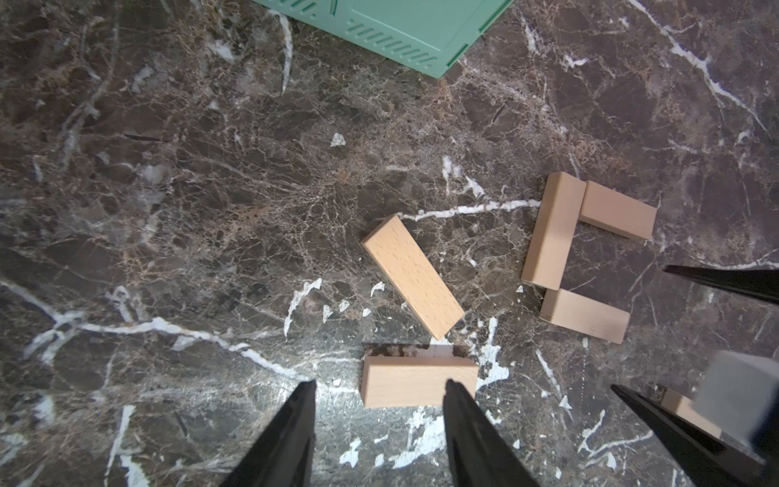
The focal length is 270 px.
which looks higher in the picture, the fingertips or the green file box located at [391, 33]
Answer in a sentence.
In the picture, the green file box located at [391, 33] appears higher than the fingertips.
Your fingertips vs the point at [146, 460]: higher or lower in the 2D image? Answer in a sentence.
The fingertips are higher in the 2D image.
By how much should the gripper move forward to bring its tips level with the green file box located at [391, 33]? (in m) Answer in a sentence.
Counting only the direction the gripper points, the green file box located at [391, 33] is ahead of the jaw tips by 0.144m.
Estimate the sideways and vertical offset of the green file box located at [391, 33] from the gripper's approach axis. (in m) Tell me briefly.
Shift 0.006m right and 0.120m up.
